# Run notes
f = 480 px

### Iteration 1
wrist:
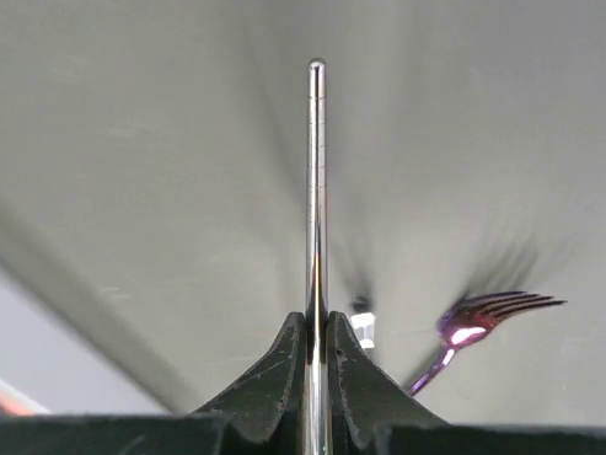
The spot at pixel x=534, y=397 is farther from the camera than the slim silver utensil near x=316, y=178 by 9.7 cm.
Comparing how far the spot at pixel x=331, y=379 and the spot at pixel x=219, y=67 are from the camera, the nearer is the spot at pixel x=331, y=379.
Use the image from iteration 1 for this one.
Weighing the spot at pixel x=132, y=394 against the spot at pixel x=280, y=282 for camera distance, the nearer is the spot at pixel x=280, y=282.

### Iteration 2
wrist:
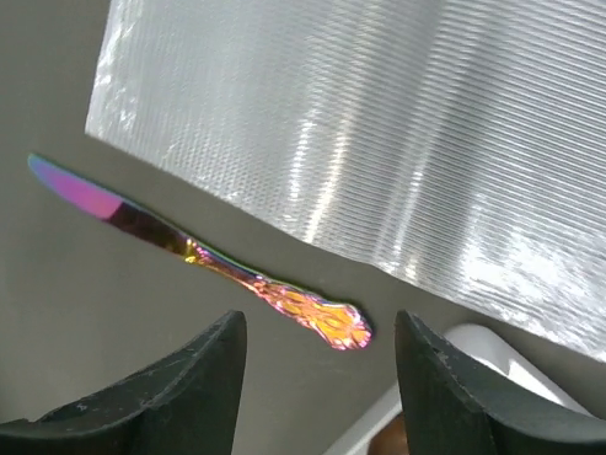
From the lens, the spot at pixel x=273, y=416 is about 27.5 cm away.
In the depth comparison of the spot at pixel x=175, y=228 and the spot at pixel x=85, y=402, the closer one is the spot at pixel x=85, y=402.
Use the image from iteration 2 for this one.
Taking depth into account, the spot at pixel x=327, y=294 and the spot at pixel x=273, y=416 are 8.5 cm apart.

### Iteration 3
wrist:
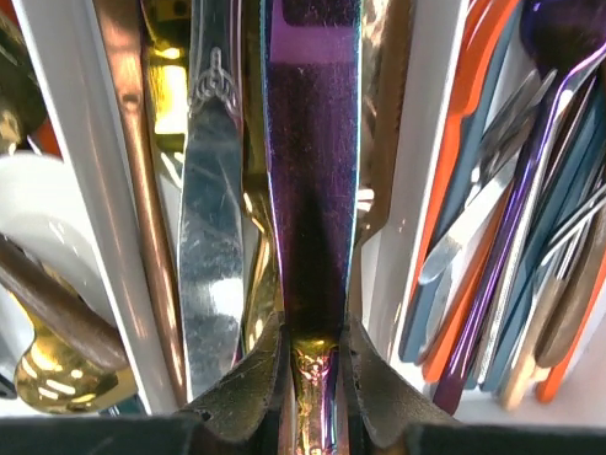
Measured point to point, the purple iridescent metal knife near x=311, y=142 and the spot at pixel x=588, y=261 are 11.8 cm apart.
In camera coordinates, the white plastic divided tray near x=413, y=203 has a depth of 12.7 cm.
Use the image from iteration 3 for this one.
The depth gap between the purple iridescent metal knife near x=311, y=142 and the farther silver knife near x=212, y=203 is 4.8 cm.
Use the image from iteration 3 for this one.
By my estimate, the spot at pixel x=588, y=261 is 15.5 cm from the camera.
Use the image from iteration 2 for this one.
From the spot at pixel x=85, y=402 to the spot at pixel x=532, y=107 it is 19.5 cm.
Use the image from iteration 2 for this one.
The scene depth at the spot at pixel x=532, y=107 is 19.9 cm.
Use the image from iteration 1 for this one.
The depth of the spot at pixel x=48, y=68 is 12.9 cm.
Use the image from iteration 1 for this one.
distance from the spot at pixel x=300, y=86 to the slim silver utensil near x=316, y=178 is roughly 2.9 cm
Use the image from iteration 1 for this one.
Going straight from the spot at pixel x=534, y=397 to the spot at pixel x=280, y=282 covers 16.0 cm.
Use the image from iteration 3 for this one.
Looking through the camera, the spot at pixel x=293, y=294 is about 10.9 cm away.
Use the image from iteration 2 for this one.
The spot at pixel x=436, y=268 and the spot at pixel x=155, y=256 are 15.8 cm apart.
